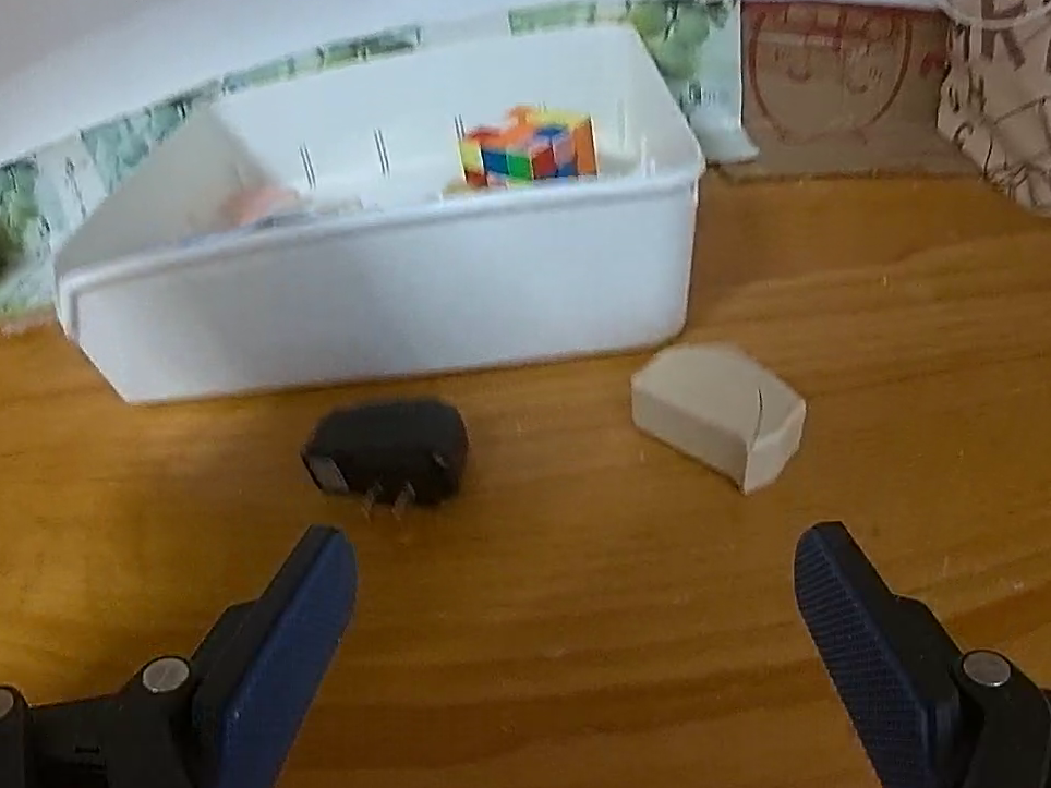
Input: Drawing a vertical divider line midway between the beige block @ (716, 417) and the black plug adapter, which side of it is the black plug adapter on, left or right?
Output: Left.
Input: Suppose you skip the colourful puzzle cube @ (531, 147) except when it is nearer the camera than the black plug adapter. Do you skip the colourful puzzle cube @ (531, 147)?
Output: Yes.
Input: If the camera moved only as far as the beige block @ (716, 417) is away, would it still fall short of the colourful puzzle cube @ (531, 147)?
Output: Yes.
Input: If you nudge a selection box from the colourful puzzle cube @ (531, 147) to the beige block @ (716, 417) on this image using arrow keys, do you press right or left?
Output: Right.
